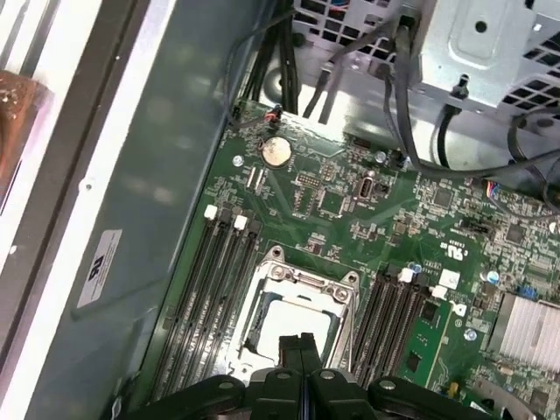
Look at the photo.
The z-distance from the camera to pixel 436,95 is 17.4 centimeters.
The 3D distance between pixel 159,186 and pixel 486,61 comes to 16.9 centimeters.
The depth of pixel 159,186 is 16.6 centimeters.
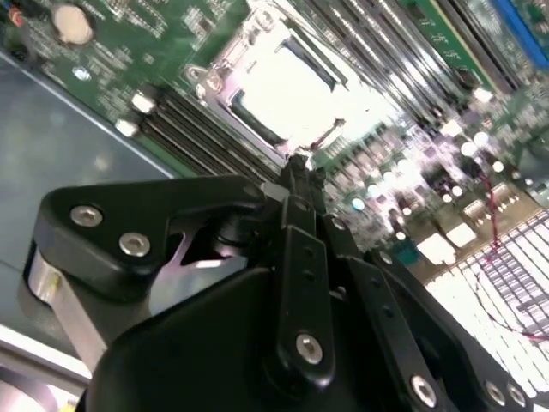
The z-distance from the camera to pixel 80,111 is 21.3 centimeters.
The 3D distance between pixel 455,94 and pixel 38,51 comes to 25.1 centimeters.
The depth of pixel 455,94 is 20.3 centimeters.
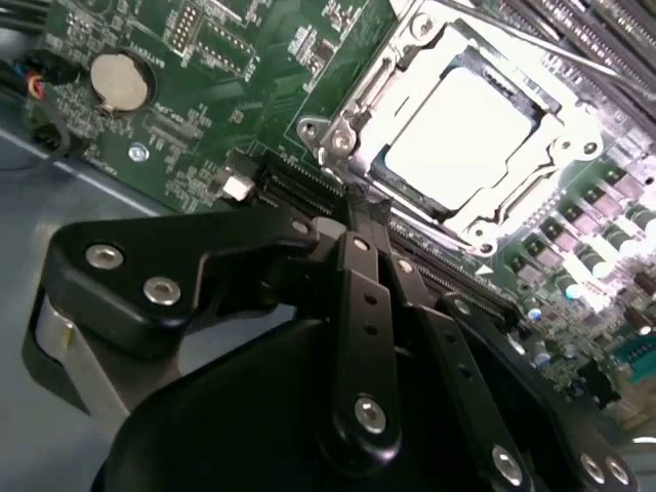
The z-distance from the camera to pixel 92,224 is 7.9 centimeters.
The 3D distance between pixel 264,431 and pixel 596,236 comes to 17.5 centimeters.
The depth of pixel 70,201 is 15.0 centimeters.
